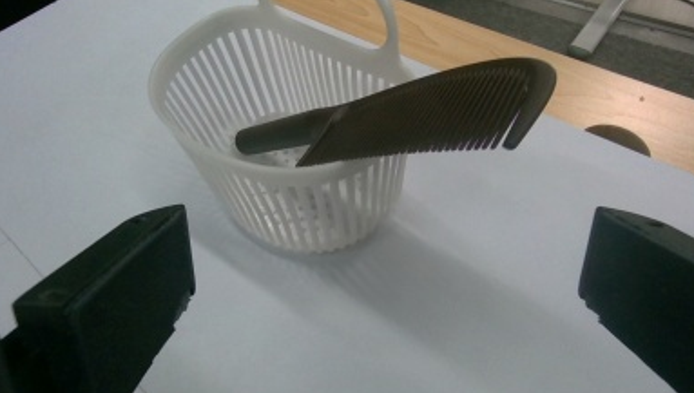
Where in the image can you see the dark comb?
column 419, row 118
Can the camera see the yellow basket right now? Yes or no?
no
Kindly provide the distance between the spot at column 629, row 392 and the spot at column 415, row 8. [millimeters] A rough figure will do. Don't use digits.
three hundred seventy-one millimetres
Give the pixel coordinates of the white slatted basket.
column 240, row 118
